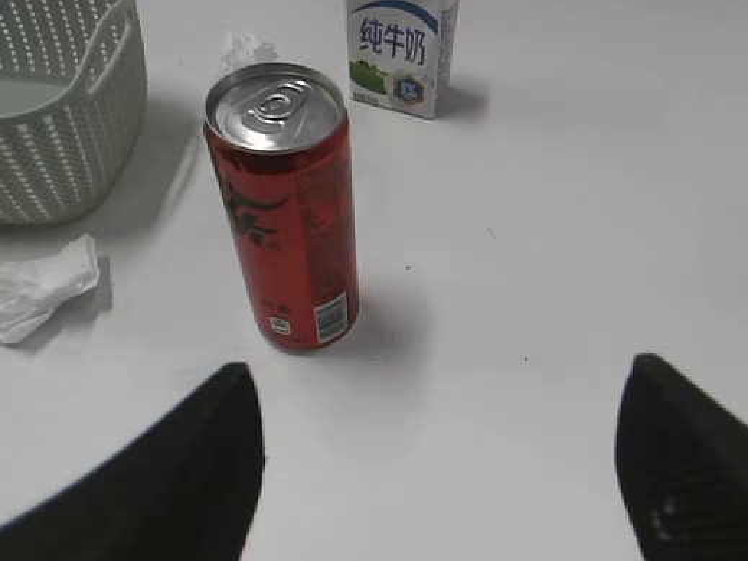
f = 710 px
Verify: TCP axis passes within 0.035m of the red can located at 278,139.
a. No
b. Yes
a
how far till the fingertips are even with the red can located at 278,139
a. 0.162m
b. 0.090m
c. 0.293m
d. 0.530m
a
